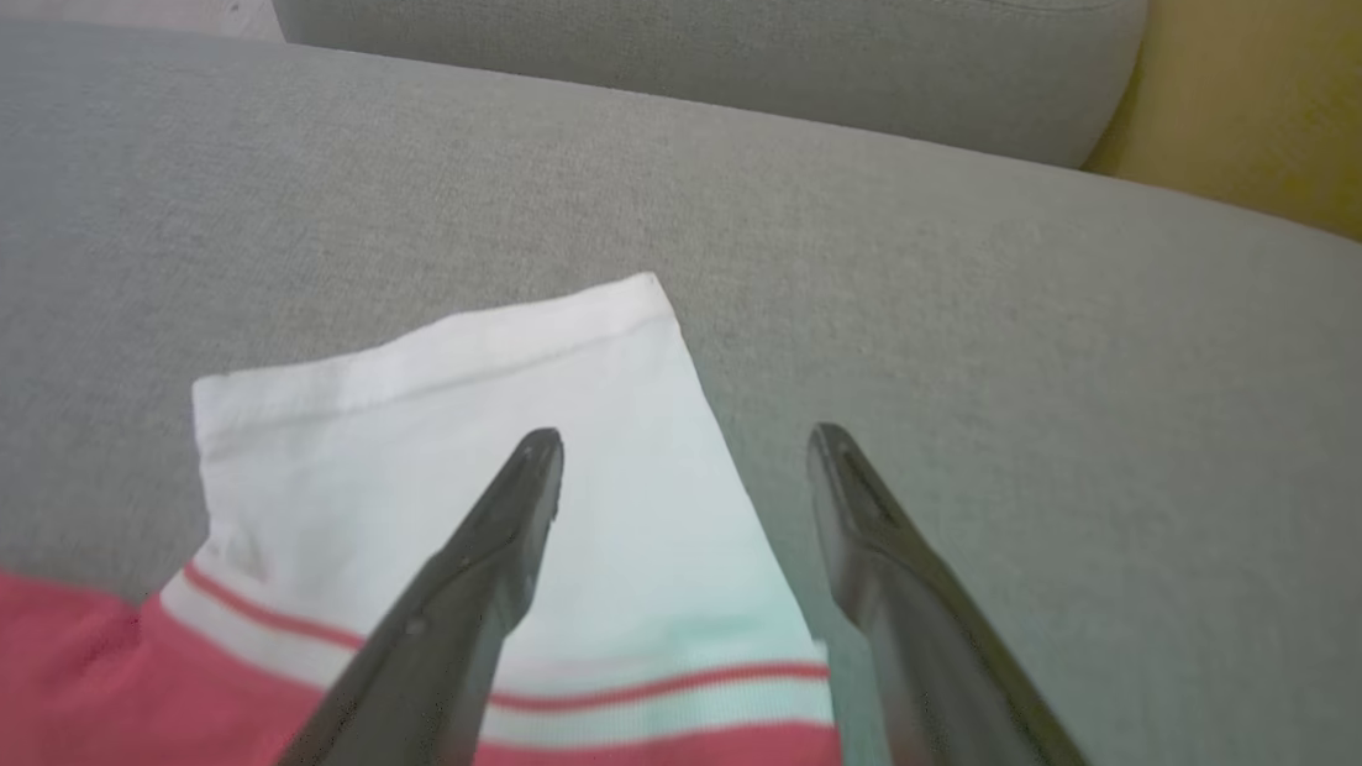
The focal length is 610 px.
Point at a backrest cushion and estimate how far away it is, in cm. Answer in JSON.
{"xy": [697, 14], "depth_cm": 34.8}
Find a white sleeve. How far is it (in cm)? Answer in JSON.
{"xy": [425, 421], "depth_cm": 17.3}
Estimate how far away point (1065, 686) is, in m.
0.15
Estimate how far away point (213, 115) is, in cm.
22.4
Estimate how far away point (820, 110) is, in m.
0.38
